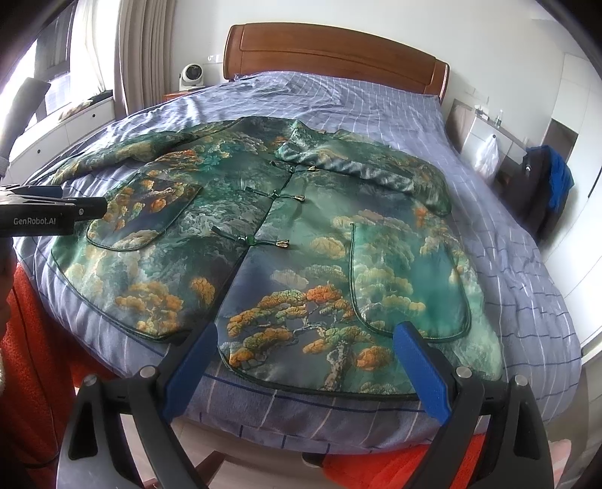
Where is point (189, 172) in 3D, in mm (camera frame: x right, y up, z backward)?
(-176, 129, -305)

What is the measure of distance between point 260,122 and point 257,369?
54.1 centimetres

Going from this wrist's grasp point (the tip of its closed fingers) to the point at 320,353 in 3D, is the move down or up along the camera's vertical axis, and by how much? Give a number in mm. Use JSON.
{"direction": "down", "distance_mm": 34}

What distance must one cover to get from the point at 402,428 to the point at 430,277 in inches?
6.44

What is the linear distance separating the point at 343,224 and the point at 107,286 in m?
0.268

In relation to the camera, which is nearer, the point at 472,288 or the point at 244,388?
the point at 244,388

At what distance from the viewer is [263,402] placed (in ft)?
0.526

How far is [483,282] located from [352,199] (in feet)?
0.810

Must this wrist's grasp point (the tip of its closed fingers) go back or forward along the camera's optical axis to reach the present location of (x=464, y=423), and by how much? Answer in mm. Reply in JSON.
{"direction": "back", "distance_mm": 87}

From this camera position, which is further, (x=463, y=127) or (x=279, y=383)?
(x=463, y=127)

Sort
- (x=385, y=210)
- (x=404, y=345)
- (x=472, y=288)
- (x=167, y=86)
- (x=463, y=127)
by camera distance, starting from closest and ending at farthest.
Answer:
(x=404, y=345) < (x=472, y=288) < (x=385, y=210) < (x=463, y=127) < (x=167, y=86)

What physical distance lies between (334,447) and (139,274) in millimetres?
278

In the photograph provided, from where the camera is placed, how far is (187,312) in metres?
0.160

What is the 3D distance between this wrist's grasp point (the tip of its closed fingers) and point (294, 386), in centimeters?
5.2

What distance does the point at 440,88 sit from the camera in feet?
4.162

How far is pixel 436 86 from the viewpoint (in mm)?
1272

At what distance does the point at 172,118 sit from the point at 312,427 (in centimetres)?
87.7

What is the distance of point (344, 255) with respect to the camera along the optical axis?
0.235 metres

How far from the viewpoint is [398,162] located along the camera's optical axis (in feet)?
1.259

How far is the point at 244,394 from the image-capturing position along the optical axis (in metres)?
0.159

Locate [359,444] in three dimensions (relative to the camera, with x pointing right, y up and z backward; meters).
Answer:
(0.055, -0.185, -0.168)

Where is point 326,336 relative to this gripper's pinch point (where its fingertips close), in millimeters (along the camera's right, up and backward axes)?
(16, -24, -40)

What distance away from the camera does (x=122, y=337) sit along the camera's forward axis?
16.0 centimetres

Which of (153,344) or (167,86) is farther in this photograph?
(167,86)

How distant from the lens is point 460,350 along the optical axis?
17.4cm

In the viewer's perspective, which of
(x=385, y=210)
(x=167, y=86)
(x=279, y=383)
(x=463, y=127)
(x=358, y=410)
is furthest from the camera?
(x=167, y=86)

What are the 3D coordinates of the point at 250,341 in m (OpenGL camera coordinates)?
(-0.038, -0.059, -0.152)
